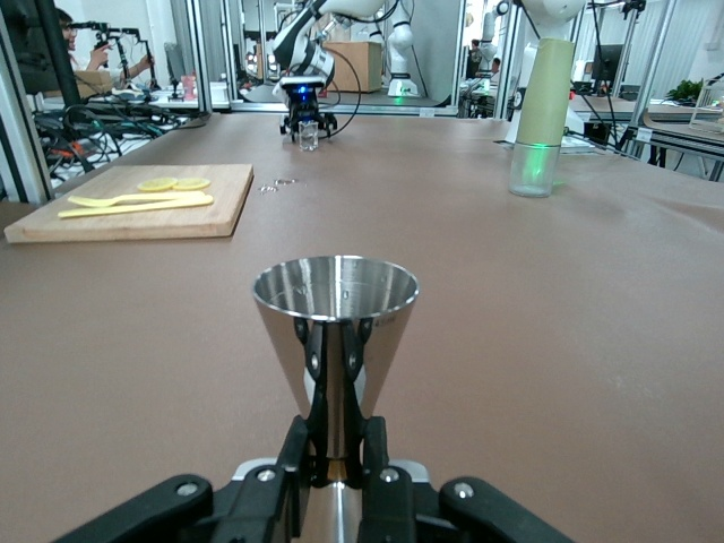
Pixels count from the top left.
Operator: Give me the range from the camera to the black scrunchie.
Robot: No black scrunchie in view, so I can't say.
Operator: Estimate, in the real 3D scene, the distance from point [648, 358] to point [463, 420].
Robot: approximately 0.165 m
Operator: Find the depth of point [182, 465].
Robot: approximately 0.225 m
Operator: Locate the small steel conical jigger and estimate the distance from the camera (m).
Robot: [337, 328], 0.108 m
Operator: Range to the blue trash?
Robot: I can't find the blue trash in this picture.
